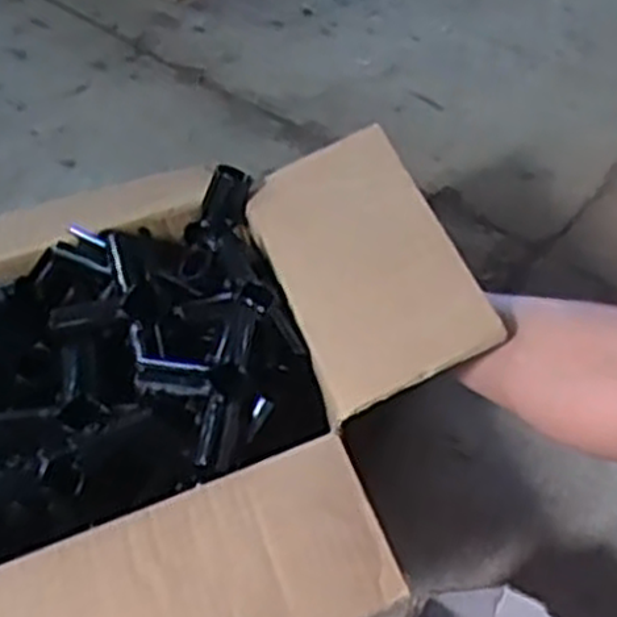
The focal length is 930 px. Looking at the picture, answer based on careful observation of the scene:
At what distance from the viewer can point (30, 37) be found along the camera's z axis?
126.0cm

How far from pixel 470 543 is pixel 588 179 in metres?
0.450

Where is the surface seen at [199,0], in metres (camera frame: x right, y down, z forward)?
(-0.138, -0.405, 1.262)

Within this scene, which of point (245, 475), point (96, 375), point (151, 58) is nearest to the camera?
point (245, 475)

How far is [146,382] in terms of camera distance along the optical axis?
0.685 m

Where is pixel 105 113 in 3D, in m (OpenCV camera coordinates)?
(-0.231, -0.229, 1.147)

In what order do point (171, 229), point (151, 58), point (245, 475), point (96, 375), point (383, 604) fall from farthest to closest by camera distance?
point (151, 58)
point (171, 229)
point (96, 375)
point (245, 475)
point (383, 604)

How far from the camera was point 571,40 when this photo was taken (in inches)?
45.46

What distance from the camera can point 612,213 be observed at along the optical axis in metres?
0.949

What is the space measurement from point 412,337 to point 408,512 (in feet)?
0.520

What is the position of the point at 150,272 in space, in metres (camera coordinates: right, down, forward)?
(-0.123, -0.029, 0.784)

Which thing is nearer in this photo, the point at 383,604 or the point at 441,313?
the point at 383,604

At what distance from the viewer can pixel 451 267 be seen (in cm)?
70.0

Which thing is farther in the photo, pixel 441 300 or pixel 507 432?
pixel 507 432

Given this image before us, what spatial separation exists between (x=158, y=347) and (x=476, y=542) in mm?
291

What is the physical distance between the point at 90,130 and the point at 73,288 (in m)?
0.376

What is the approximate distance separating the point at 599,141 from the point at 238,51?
1.515ft

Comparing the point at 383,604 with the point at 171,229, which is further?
the point at 171,229

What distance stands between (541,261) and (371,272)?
267 millimetres

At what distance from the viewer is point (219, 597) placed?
589 millimetres

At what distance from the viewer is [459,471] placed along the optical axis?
2.569 ft

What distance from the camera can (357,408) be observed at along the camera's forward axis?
2.205ft

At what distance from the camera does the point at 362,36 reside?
1186mm
